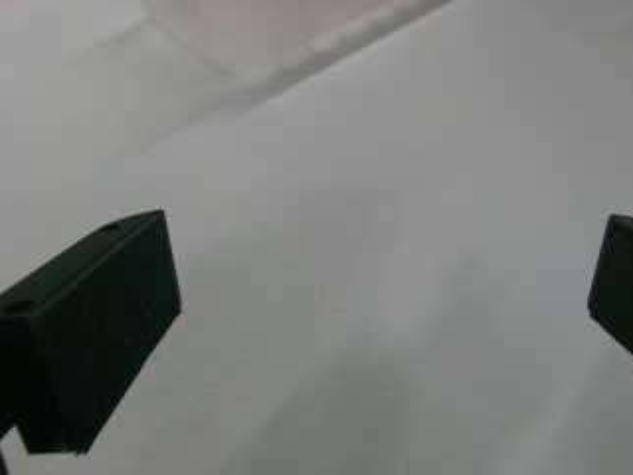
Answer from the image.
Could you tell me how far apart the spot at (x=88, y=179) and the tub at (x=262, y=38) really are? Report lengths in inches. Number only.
4.7
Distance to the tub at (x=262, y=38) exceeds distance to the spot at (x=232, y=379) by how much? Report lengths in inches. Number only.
3.8
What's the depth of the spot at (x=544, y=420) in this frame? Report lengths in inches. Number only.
5.0
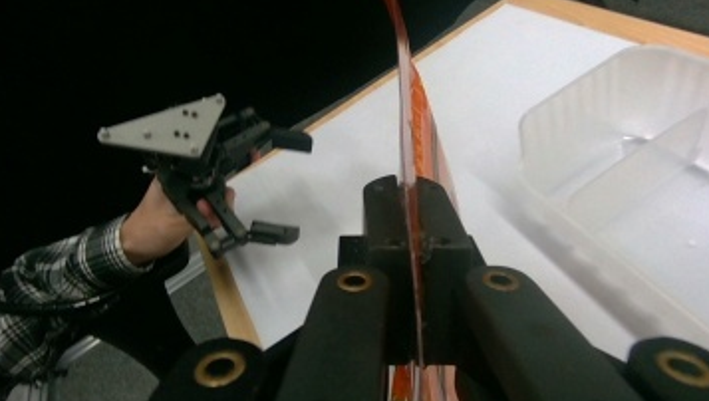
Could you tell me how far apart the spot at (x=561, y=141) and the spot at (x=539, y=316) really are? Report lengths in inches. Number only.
13.5
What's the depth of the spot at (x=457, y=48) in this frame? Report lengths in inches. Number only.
22.4
